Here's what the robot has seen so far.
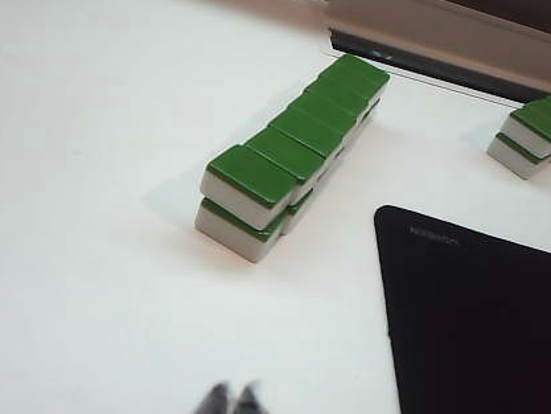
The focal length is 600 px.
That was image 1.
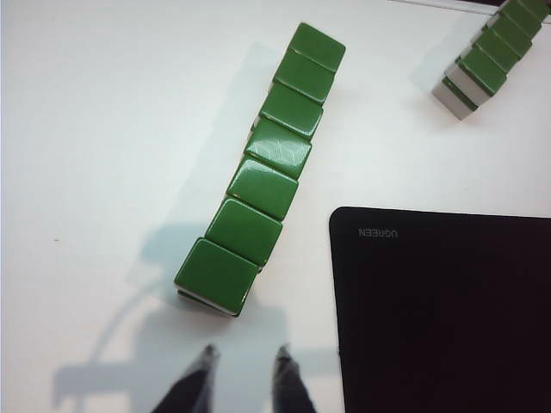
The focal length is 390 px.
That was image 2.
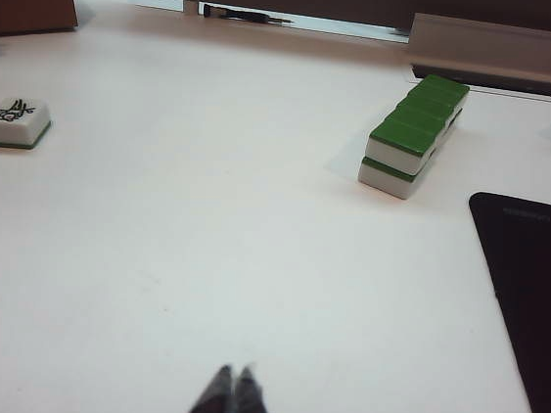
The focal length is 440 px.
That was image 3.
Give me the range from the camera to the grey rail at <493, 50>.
Around 620 mm
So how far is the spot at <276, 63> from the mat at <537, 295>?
Around 399 mm
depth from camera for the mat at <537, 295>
Around 283 mm
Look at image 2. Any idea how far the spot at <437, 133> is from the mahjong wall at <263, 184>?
Around 212 mm
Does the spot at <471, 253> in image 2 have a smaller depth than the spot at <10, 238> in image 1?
No
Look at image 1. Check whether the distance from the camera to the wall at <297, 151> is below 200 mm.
No
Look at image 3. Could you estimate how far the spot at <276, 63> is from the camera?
Around 558 mm
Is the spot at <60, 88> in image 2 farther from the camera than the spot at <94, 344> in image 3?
Yes
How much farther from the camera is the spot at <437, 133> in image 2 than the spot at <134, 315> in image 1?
96 mm
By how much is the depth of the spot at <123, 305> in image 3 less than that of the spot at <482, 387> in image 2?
64 mm
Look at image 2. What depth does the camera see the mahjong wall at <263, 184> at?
Around 267 mm
